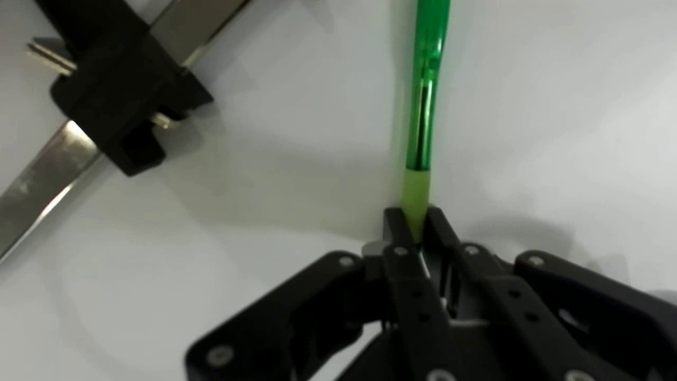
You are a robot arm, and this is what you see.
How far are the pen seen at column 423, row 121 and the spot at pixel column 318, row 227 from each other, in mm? about 64 millimetres
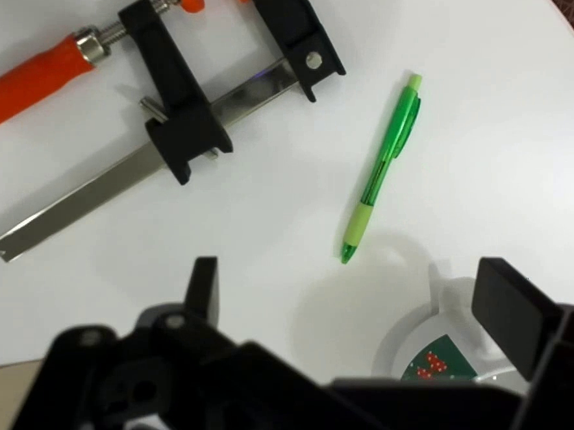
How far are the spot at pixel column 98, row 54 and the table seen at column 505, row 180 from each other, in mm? about 276 millimetres
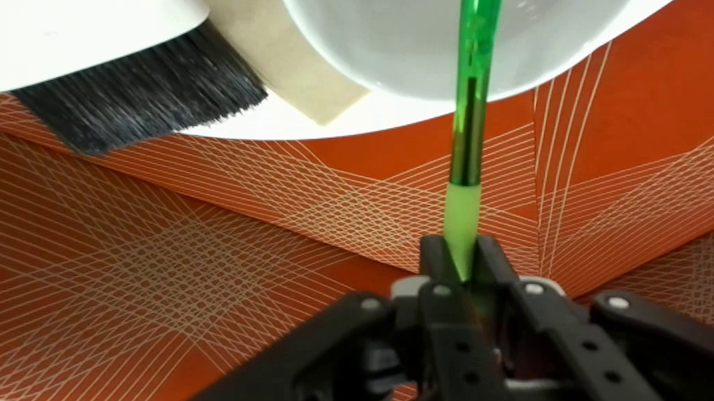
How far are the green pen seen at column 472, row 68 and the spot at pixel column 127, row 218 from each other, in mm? about 756 millimetres
